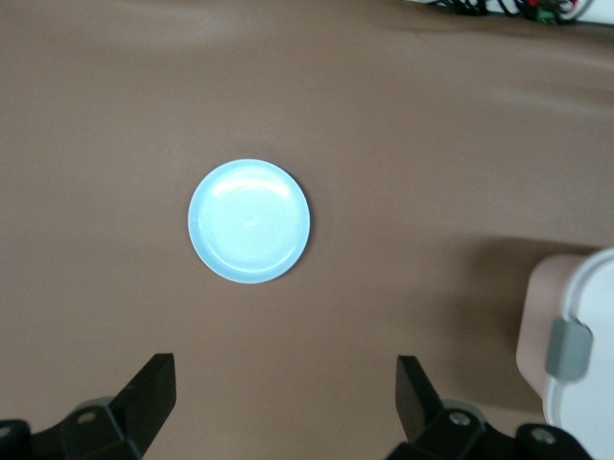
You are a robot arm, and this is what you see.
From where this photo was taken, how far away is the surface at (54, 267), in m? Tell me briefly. In camera coordinates, the surface at (54, 267) has a depth of 0.615 m.
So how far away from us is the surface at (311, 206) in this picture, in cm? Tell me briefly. The surface at (311, 206) sits 57.1 cm from the camera.
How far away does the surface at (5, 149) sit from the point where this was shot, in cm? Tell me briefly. The surface at (5, 149) appears at a camera distance of 61.1 cm.
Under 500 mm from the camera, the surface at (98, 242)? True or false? False
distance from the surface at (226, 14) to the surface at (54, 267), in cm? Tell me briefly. Taking depth into account, the surface at (226, 14) and the surface at (54, 267) are 48.8 cm apart.
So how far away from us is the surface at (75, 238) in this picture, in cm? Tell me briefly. The surface at (75, 238) has a depth from the camera of 60.9 cm.
